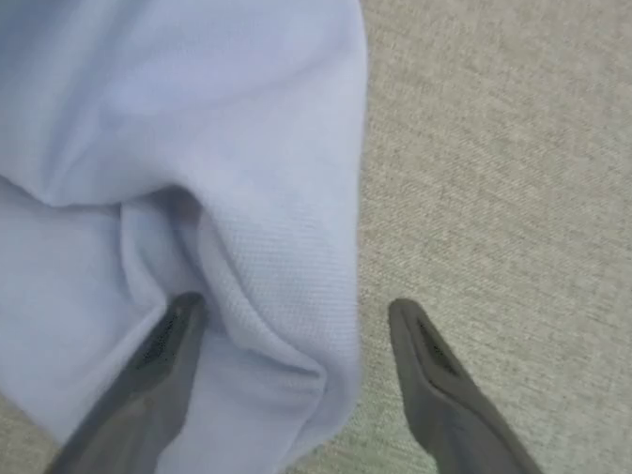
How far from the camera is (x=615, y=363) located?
0.13 m

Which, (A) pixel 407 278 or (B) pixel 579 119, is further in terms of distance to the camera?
(B) pixel 579 119

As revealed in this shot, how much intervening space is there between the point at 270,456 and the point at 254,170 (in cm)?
6.3

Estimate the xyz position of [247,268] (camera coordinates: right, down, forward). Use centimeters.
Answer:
(-1.3, 0.6, 8.6)

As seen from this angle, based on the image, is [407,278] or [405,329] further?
[407,278]

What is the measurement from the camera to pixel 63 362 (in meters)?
0.09

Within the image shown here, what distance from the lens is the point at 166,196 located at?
9.8 cm

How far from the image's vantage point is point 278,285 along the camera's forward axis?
0.289 ft

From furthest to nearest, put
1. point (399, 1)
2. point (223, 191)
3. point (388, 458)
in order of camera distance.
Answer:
point (399, 1) → point (388, 458) → point (223, 191)

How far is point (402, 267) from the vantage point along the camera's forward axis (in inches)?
4.57

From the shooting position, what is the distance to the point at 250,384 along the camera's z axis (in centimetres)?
9.9

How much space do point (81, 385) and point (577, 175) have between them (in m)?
0.14

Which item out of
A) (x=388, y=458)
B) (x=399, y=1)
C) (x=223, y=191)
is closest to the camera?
(x=223, y=191)

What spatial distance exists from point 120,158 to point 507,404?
10.7 cm

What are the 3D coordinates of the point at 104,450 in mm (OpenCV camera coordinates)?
(-31, 31, 63)

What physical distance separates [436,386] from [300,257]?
33mm

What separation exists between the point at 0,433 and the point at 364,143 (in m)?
0.11

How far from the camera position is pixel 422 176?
0.12 meters

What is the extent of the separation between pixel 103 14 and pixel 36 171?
36 millimetres

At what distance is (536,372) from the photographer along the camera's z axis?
12.0cm

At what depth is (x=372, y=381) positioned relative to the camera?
0.11m

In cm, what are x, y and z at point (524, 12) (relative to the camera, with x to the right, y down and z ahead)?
(6.2, -6.7, 14.6)

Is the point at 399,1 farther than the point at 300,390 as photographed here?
Yes
